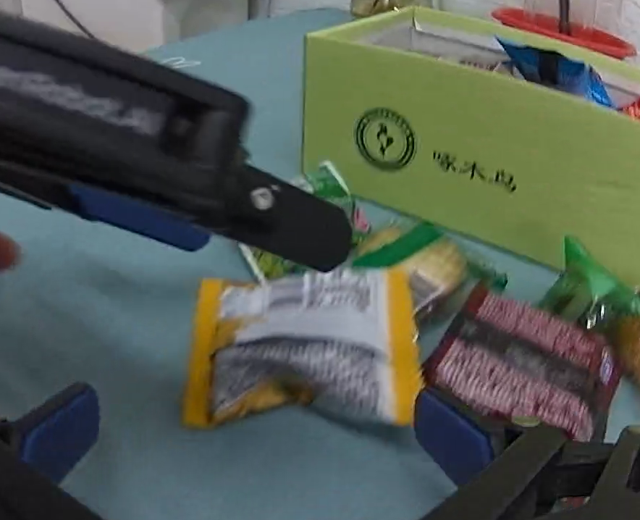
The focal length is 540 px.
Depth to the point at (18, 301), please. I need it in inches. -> 8.7 inches
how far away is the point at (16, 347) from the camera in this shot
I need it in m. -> 0.199 meters
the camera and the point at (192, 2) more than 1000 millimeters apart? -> Nope
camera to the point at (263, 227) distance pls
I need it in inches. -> 5.1 inches
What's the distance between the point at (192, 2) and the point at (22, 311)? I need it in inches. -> 26.3 inches
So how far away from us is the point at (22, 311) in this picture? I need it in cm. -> 21.7 centimeters
